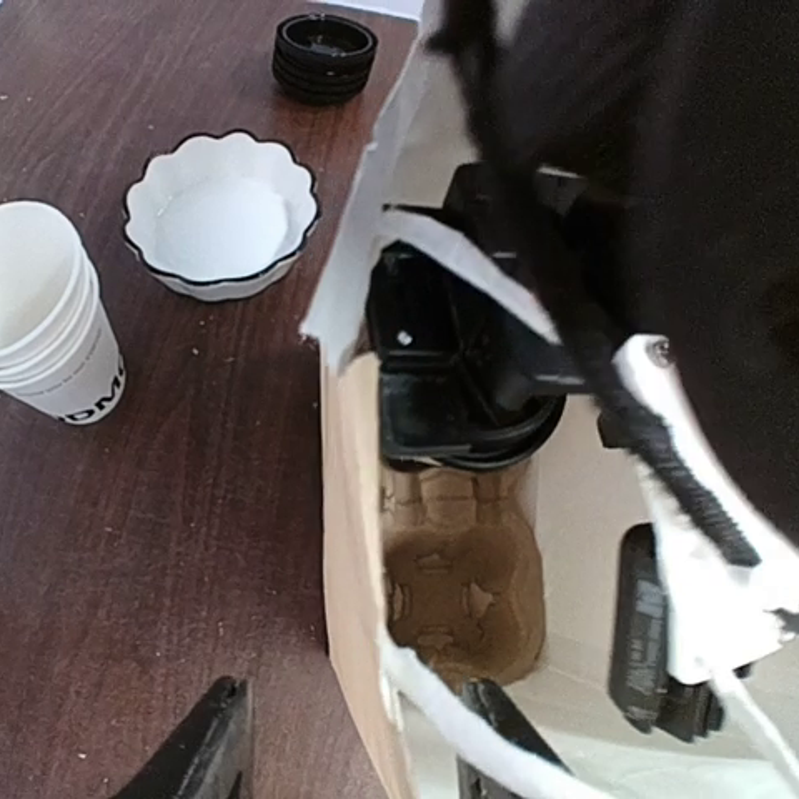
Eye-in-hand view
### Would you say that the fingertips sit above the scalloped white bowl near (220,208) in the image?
No.

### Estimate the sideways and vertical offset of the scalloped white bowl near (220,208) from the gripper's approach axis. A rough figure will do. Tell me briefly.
Move 4 inches left and 3 inches up.

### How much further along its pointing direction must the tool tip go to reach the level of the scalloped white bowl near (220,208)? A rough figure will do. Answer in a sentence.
Counting only the direction the gripper points, the scalloped white bowl is ahead of the jaw tips by 14 inches.

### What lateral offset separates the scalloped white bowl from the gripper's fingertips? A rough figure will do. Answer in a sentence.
Seen from the wrist camera, the scalloped white bowl is offset from the fingertips by 4 inches left.

